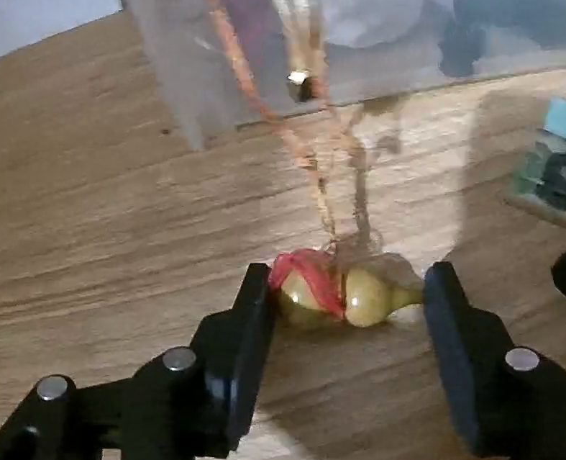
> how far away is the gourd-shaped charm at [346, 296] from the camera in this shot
It's roughly 0.114 meters from the lens.
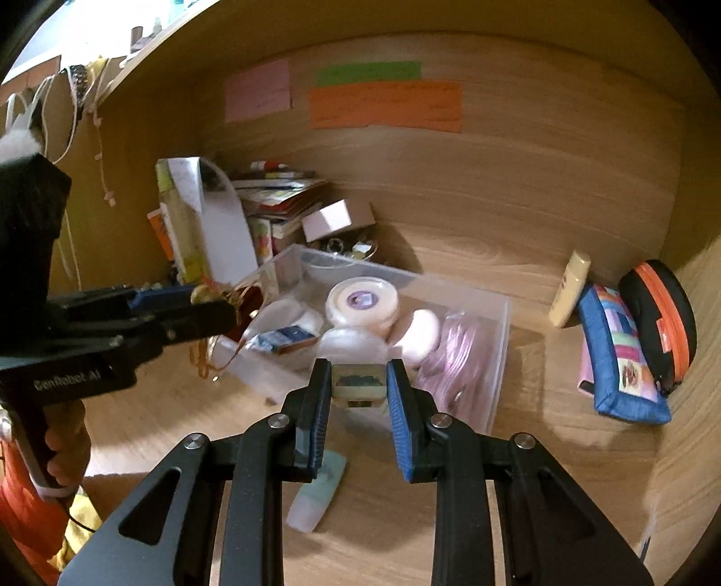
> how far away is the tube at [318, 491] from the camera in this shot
It's roughly 0.168 meters from the lens.
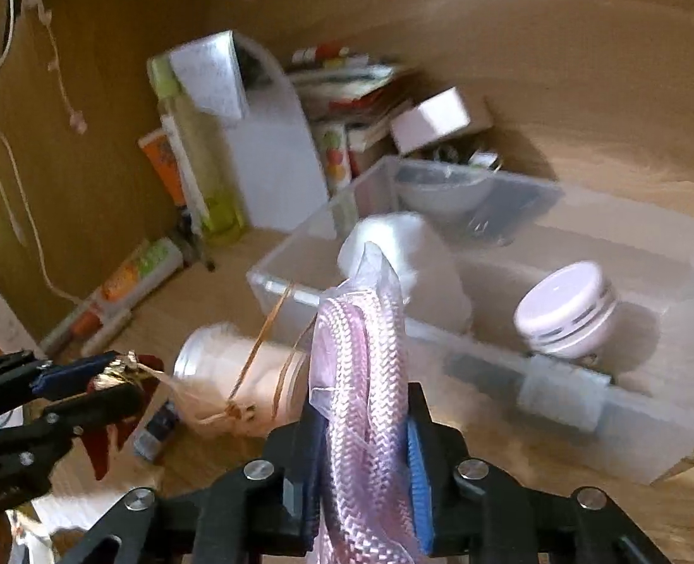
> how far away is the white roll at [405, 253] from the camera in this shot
It's roughly 0.195 meters from the lens.
